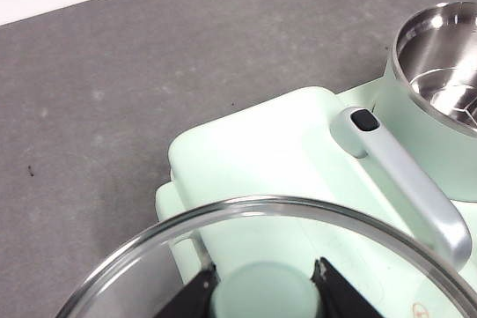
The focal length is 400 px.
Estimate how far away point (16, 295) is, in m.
0.357
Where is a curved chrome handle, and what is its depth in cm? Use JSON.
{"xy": [436, 224], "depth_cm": 25.6}
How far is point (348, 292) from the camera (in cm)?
9.6
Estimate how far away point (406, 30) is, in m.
0.337
